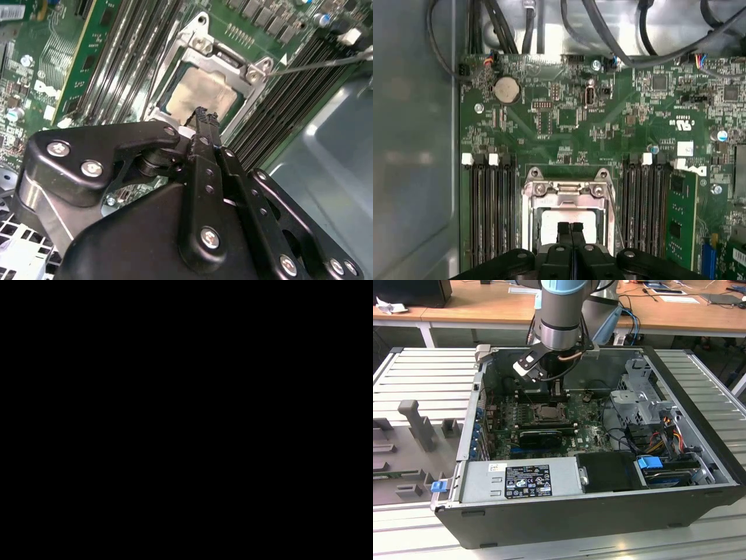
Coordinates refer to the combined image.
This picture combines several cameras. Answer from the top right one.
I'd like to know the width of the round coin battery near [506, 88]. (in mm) 20mm
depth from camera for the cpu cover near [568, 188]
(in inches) 7.2in
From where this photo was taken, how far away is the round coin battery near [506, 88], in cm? 18.2cm
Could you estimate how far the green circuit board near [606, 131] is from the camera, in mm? 187mm
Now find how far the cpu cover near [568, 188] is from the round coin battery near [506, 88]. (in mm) 92mm
